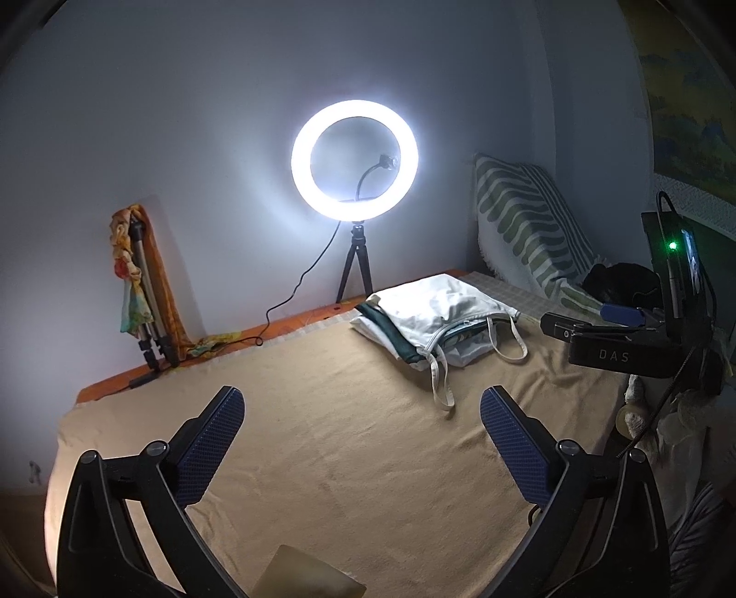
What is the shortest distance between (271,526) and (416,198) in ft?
2.34

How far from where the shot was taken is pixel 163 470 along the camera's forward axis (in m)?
0.05

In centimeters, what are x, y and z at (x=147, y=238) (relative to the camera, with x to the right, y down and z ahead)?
(-36.7, -11.2, 37.0)

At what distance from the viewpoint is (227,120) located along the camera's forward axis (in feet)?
1.28

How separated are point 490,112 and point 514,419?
37.43 inches

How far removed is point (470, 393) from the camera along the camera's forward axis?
1.190 feet

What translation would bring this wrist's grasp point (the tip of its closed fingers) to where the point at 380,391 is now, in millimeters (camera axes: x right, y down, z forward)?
(27, 90, 256)

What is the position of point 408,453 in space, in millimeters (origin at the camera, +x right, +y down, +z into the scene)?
(54, 173, 290)

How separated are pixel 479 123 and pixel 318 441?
902 millimetres

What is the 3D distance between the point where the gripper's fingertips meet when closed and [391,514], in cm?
19.7

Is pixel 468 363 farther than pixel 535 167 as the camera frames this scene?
No

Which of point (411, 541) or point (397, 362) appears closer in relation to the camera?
point (411, 541)

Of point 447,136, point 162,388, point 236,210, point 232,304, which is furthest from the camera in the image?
point 447,136

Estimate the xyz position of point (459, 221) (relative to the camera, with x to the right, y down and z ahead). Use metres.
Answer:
(0.290, -0.242, 0.777)

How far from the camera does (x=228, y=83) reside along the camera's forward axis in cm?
35.3

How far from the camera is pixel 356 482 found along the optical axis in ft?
0.84

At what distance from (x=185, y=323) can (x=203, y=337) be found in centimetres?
5.1

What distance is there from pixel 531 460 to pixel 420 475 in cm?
24.3

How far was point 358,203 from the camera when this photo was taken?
51.8 centimetres

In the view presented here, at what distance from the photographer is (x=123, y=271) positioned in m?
0.33

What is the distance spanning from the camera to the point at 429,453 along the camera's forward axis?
0.938 ft

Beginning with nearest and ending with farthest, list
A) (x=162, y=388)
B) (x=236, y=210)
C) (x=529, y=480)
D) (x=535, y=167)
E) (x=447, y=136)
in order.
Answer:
(x=529, y=480) → (x=162, y=388) → (x=236, y=210) → (x=447, y=136) → (x=535, y=167)

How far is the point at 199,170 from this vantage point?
0.40 m

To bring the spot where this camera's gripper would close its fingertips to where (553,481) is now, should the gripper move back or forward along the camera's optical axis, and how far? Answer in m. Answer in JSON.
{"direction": "back", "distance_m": 0.079}

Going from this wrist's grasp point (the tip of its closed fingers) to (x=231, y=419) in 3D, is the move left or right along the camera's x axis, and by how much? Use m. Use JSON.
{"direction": "left", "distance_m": 0.047}

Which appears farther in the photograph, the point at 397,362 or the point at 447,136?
the point at 447,136

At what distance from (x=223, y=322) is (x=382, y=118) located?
50.1 cm
